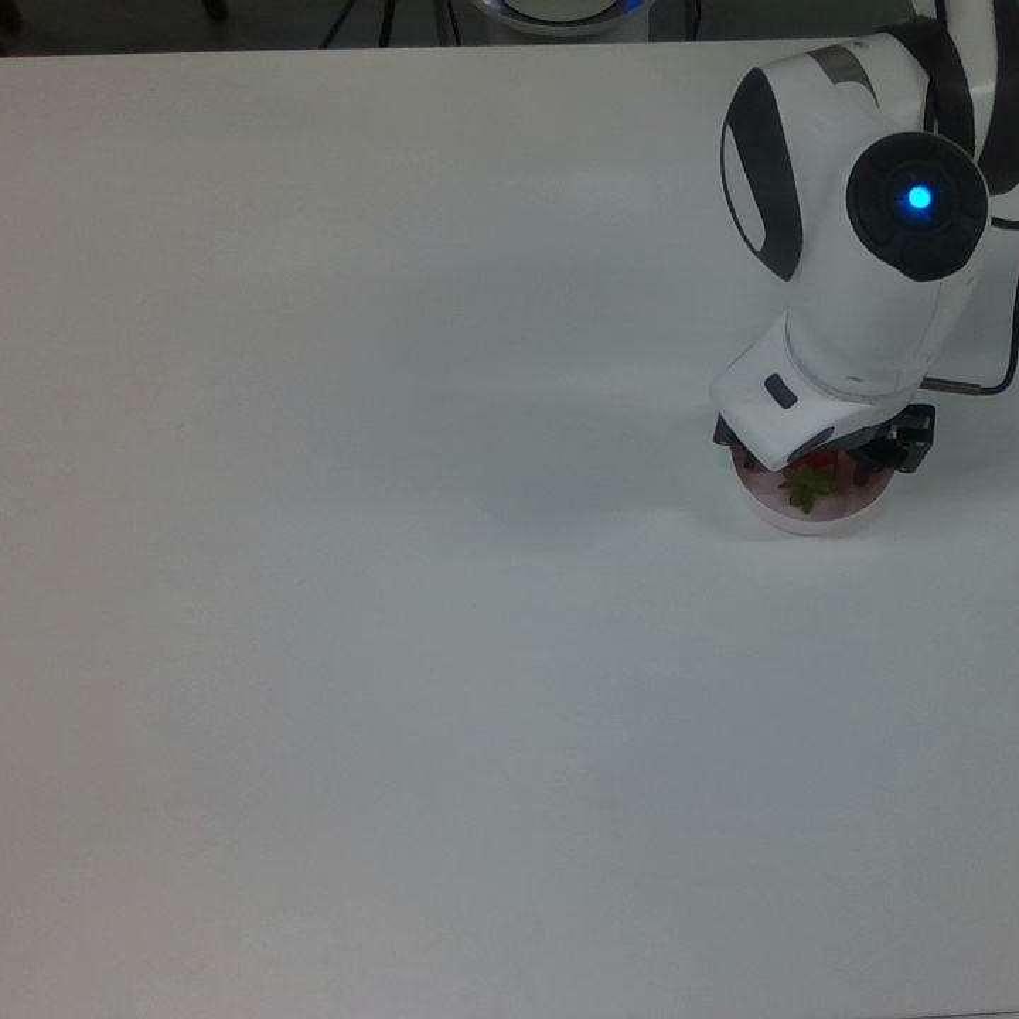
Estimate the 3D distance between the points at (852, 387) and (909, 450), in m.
0.161
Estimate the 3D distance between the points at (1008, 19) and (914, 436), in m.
0.265
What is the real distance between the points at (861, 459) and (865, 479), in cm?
5.0
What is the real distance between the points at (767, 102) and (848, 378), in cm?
15.1
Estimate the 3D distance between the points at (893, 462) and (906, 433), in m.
0.044
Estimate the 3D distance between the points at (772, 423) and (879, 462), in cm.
17.8
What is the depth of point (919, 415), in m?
0.827
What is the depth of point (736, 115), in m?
0.661
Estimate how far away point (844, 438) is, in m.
0.776
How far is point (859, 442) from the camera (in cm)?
78.7
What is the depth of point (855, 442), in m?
0.785
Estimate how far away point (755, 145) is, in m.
0.648
